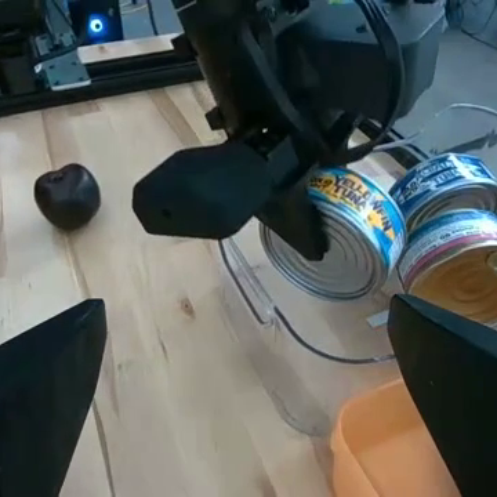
(1) Compute the depth of the small dark round fruit at (66, 187) in camera coordinates. (in metres) Round it. Reply in plain English.
Solution: That's 0.38 m.
(2) In image terms, is the small dark round fruit at (66, 187) left of the end effector? Yes or no?
Solution: yes
